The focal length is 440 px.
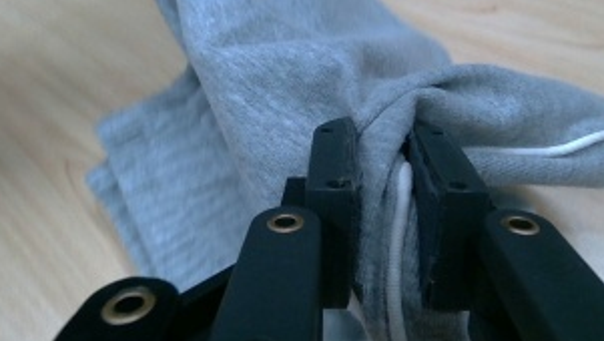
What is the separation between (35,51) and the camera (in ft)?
1.011

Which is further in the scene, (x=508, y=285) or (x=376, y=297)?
(x=376, y=297)

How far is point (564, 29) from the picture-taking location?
231 millimetres

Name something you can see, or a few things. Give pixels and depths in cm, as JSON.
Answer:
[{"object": "white drawstring", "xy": [560, 147], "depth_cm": 12.3}]

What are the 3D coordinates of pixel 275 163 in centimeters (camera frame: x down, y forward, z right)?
(-0.2, 11.1, -0.6)

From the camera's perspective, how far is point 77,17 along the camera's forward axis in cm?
32.1

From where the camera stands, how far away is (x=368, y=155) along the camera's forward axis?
100 millimetres

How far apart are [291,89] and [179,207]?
0.120 m

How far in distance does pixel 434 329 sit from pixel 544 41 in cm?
20.4

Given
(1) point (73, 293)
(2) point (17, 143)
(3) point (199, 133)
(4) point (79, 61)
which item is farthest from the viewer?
(4) point (79, 61)

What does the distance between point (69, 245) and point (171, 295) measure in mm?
183

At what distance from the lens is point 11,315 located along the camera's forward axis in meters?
0.209

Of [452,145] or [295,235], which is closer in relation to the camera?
[295,235]

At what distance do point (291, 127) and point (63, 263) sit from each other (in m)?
0.160

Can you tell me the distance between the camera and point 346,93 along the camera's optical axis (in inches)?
4.36

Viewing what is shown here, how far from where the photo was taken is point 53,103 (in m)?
0.277

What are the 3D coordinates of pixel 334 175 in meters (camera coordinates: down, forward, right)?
(0.001, 0.083, 0.006)

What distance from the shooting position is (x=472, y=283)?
79 mm
